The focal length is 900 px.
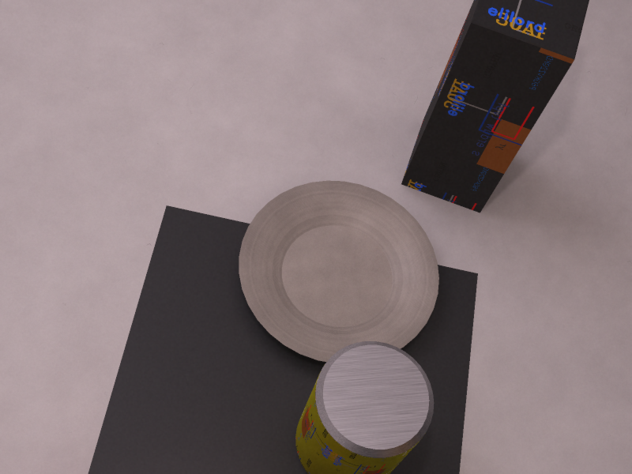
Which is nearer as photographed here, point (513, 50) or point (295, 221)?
point (513, 50)

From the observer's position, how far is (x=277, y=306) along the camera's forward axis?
677 millimetres

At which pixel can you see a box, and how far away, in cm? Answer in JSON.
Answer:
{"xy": [492, 95], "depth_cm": 62.8}

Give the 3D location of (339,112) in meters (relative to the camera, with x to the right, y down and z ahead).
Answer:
(0.020, -0.108, 0.782)

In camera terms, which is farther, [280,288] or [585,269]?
[585,269]

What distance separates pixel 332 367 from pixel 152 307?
0.592 feet

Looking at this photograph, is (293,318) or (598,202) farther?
(598,202)

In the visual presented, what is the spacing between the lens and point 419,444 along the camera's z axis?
2.146 ft

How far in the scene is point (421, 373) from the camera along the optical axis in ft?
1.842

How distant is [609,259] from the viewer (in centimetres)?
75.1

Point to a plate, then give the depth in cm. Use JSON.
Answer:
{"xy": [337, 268], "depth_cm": 70.6}

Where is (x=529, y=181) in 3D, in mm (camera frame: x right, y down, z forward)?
(184, -48, 776)

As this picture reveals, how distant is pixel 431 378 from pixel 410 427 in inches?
5.44

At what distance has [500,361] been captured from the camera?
69.4 cm

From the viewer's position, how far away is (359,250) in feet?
2.350

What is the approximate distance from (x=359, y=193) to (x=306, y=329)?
125mm

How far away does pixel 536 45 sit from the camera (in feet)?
1.891

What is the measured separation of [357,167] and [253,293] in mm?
154

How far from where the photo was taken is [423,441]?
65.5 cm

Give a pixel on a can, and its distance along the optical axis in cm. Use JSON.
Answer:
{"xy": [364, 411], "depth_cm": 54.5}
